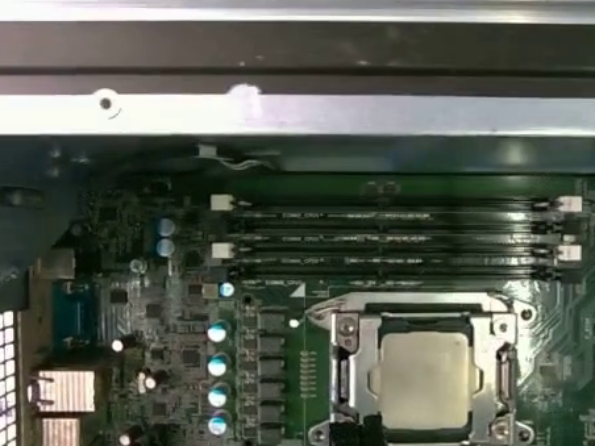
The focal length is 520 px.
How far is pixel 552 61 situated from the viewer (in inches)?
3.28

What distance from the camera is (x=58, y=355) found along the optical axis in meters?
0.224

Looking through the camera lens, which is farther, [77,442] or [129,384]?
[129,384]

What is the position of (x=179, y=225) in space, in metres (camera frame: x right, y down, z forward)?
(-0.052, 0.001, 0.237)

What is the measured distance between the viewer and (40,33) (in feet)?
0.289

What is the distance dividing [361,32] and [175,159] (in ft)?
0.427

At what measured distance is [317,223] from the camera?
0.233m

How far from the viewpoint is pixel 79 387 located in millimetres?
211

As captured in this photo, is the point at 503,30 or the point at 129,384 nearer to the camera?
the point at 503,30

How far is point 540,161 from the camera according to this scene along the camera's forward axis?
0.202 meters

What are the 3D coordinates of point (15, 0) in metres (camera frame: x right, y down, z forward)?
(-0.139, -0.110, 0.267)

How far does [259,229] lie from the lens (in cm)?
23.4

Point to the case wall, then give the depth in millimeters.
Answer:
[331,116], 87 millimeters

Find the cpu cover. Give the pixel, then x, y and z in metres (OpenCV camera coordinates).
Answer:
(346, 376), at (0.022, 0.068, 0.229)

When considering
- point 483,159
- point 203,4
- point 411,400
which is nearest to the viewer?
point 483,159

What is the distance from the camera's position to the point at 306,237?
234 millimetres

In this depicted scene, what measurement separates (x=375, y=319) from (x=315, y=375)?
0.039 meters

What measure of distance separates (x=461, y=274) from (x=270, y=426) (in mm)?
109

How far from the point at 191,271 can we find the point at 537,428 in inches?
6.82
